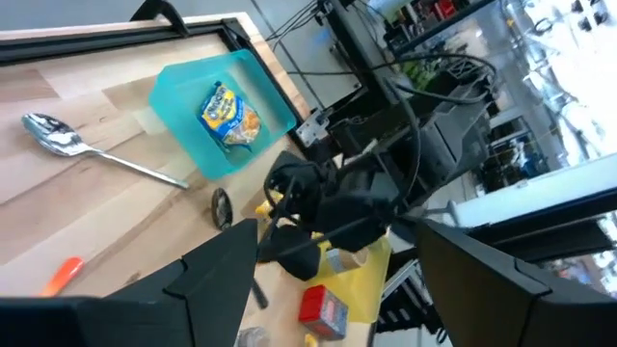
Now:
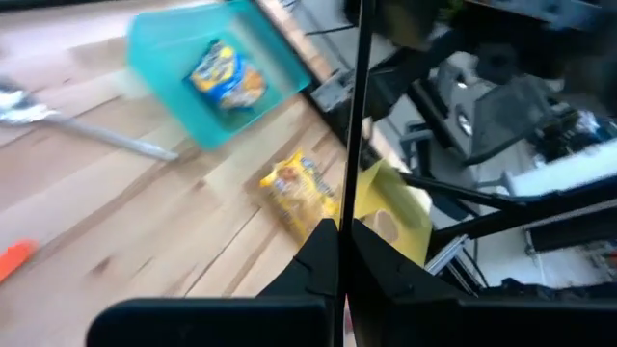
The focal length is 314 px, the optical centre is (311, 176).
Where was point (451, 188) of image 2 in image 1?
[406, 218]
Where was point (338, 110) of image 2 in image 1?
[316, 146]
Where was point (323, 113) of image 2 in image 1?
[304, 149]
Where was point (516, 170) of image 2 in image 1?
[460, 198]
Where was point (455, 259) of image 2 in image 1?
[408, 278]
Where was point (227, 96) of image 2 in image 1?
[230, 134]
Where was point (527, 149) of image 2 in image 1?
[471, 180]
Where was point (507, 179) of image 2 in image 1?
[452, 208]
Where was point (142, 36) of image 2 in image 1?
[169, 84]
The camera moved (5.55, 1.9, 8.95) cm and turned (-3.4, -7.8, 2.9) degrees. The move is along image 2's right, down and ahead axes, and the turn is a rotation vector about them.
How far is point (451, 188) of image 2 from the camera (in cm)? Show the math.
In image 1: (406, 218)
Lens distortion: small
Without the rotation = (406, 218) rotated by (3.4, 7.8, -2.9) degrees = (456, 195)
Shift in y = 195 - 188 = 7 px, too small to triangulate
Depth ≈ 64.3 cm
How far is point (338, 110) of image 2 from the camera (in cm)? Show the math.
In image 1: (316, 146)
Lens distortion: small
Without the rotation = (316, 146) rotated by (3.4, 7.8, -2.9) degrees = (357, 125)
Shift in x = 357 - 338 = 19 px
Pixels from centre = 357 - 311 = 46 px
Depth = (focal length * move right - pixels from centre * move ahead) / shift = (314 * 5.55 - 46 * 8.95) / 19 = (1742.7 - 411.7) / 19 = 1331 / 19 = 70.1 cm
